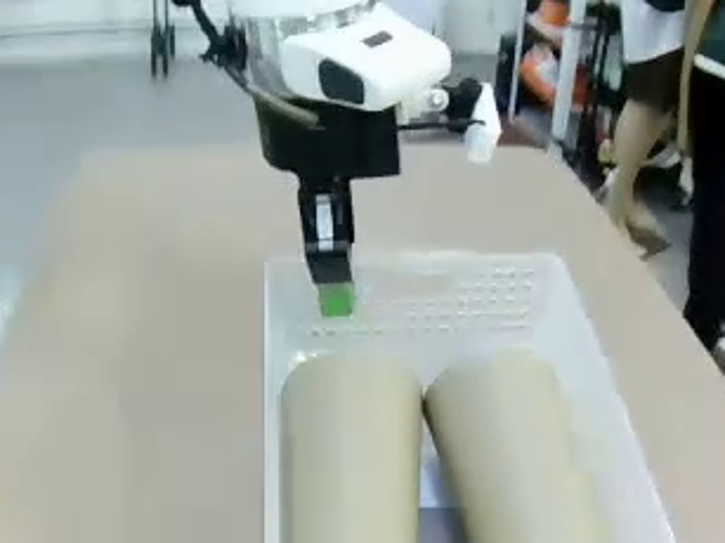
how far past the spot at (686, 187) is the spot at (46, 24), depth-wise
[meters] approx. 0.8 m
Range to the spot at (527, 102) (meters)? approx. 3.5 m
between the spot at (107, 178) and the spot at (601, 74) which is further from camera the spot at (601, 74)
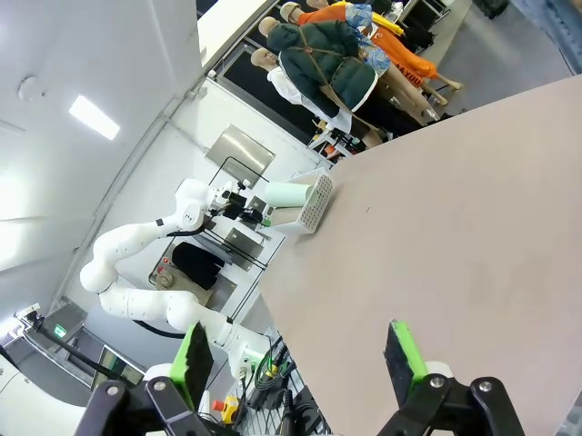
Range to the spot at (271, 415) (meters)? approx. 0.8 m
between the spot at (122, 87) and the spot at (145, 401) which is further from camera the spot at (122, 87)
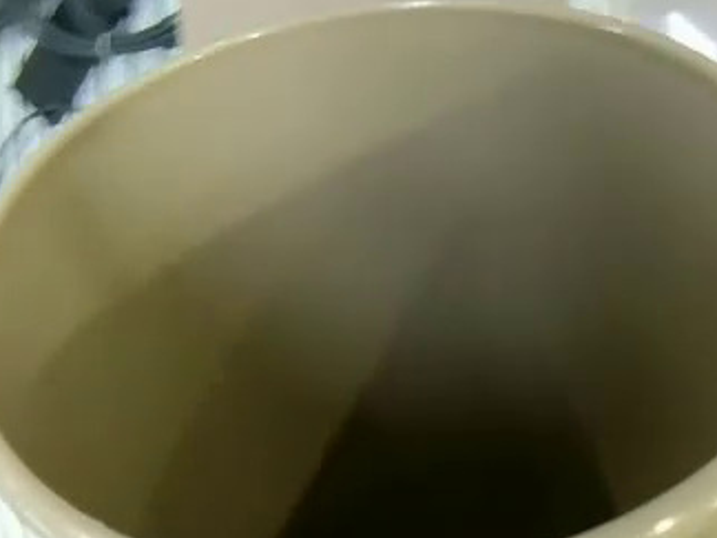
Range to the spot at (36, 94) (meters)? approx. 0.6 m
between the spot at (63, 29) and the spot at (36, 508) which is further from camera the spot at (63, 29)
